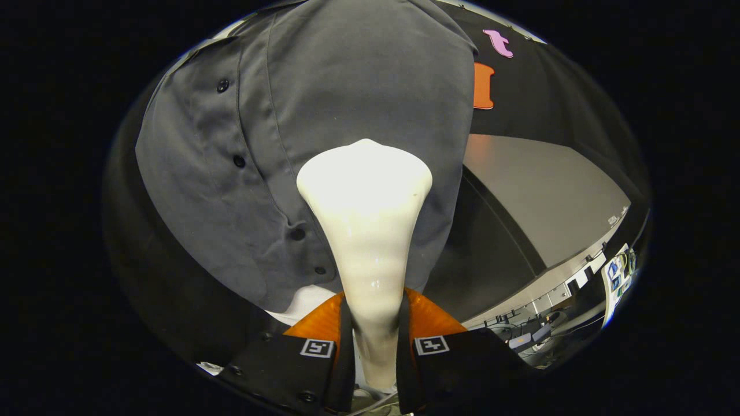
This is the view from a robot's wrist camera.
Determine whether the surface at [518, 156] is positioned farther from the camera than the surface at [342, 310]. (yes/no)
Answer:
Yes
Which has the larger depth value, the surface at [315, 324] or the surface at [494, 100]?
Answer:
The surface at [494, 100]
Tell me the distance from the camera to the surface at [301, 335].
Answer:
70 mm
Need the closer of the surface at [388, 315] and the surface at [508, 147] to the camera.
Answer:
The surface at [388, 315]
